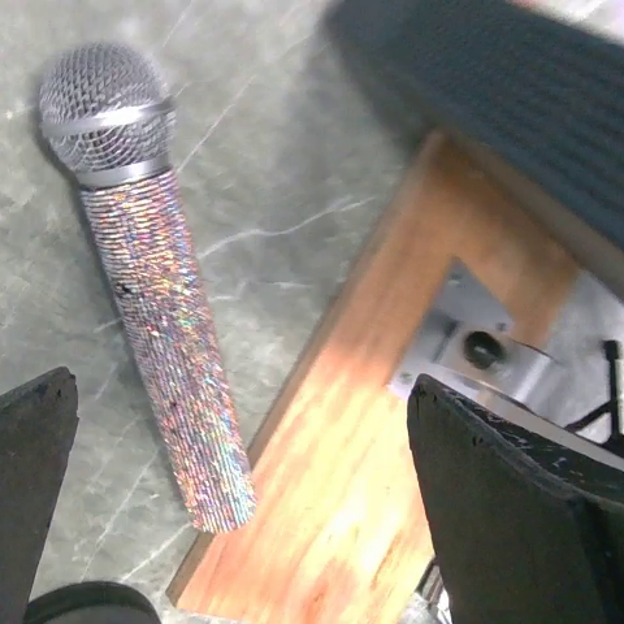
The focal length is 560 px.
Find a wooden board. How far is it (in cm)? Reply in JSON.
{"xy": [325, 559], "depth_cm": 37.7}
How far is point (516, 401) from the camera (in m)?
0.344
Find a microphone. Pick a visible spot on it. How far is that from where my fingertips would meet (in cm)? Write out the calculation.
Where the fingertips would meet: pixel (242, 381), depth ~ 14.9 cm
Microphone: pixel (107, 107), depth ~ 19.6 cm
Ahead = object depth - fingertip depth = 19.6 - 14.9 = 4.7 cm
Right of the fingertips ~ -4.9 cm
Down from the fingertips ~ -9.0 cm
Total distance = sqrt(ahead**2 + right**2 + down**2) = sqrt(4.7**2 + (-4.9)**2 + (-9.0)**2) = 11.3 cm
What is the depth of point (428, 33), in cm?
21.9
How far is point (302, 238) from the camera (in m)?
0.319
